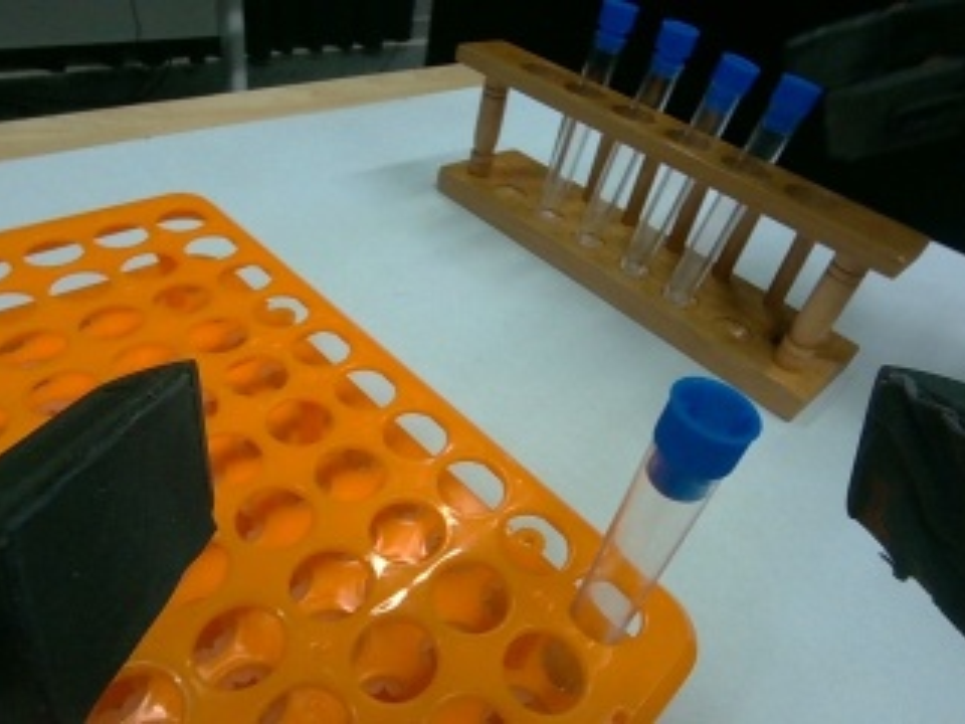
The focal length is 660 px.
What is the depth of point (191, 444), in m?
0.079
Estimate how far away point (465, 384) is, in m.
0.275
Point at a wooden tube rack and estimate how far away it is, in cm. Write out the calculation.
Pixel: (770, 345)
Edge pixels: (615, 302), (699, 135)
Span in the image = sqrt((699 - 615)**2 + (302 - 135)**2) = 187 px
True span ~ 8.7 cm
Distance from the camera = focal length * true span / span in the image = 660 * 8.7 / 187 = 30.7 cm
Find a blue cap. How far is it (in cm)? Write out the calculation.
Pixel: (710, 420)
Edge pixels: (679, 498), (725, 386)
Span in the image = sqrt((725 - 679)**2 + (498 - 386)**2) = 121 px
True span ~ 2.2 cm
Distance from the camera = focal length * true span / span in the image = 660 * 2.2 / 121 = 12.0 cm
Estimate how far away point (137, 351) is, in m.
0.192
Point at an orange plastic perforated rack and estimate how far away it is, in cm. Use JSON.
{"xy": [366, 607], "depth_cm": 14.3}
